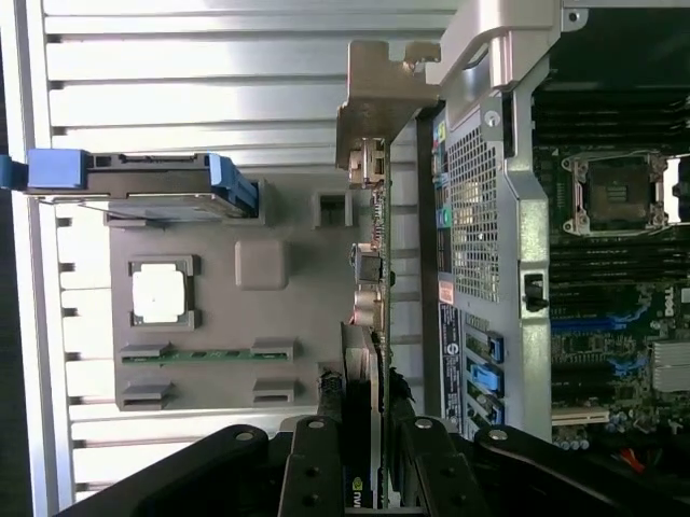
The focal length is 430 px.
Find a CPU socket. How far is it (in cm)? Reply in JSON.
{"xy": [617, 187], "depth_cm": 37.7}
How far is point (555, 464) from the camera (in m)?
0.087
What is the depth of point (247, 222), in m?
0.341
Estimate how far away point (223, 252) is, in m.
0.375
